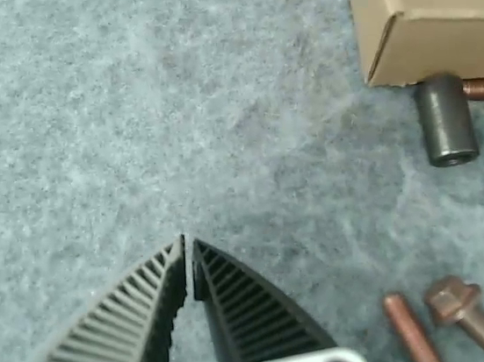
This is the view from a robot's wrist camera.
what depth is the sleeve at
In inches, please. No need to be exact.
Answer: 6 inches, roughly.
